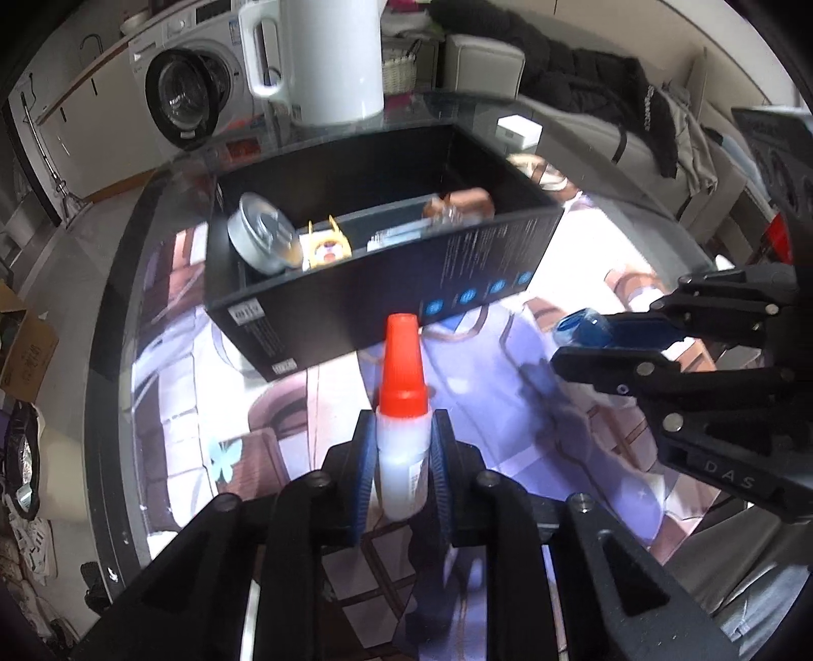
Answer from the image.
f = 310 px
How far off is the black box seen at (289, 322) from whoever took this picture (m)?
0.127m

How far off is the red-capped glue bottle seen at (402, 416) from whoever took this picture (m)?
0.111m

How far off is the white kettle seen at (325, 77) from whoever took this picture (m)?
0.290m

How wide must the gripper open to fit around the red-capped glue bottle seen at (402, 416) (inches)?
0.8in

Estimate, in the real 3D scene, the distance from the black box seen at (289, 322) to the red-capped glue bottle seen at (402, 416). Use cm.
6.2cm

